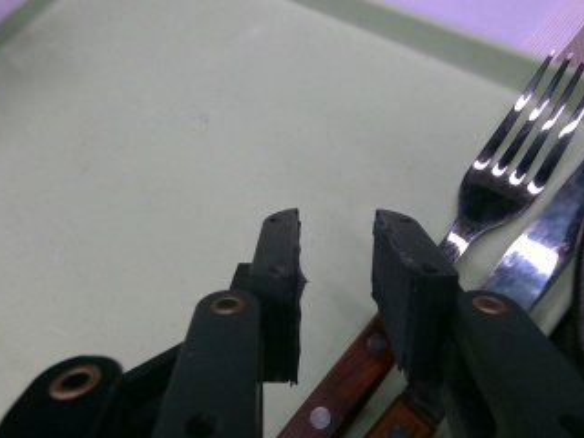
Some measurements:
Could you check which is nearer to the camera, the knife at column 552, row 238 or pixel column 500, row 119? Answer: the knife at column 552, row 238
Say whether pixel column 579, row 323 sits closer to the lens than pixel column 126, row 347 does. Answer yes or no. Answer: yes
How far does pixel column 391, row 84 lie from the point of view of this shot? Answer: approximately 0.172 meters
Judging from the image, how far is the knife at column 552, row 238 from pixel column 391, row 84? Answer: approximately 0.091 meters
